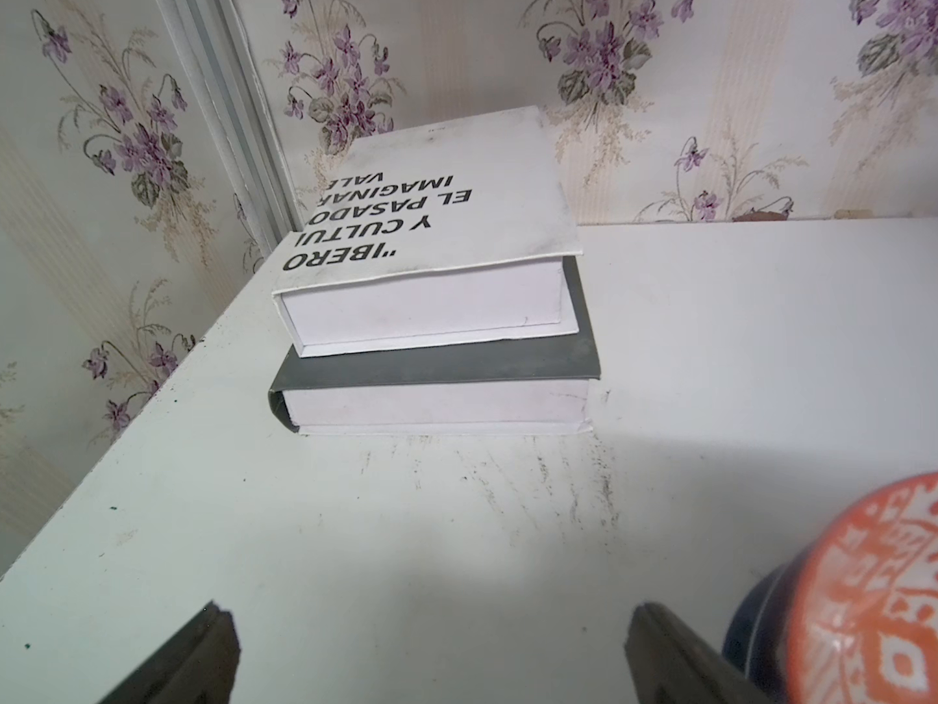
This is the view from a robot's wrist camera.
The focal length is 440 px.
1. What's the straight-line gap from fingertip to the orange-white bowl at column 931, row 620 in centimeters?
12.8
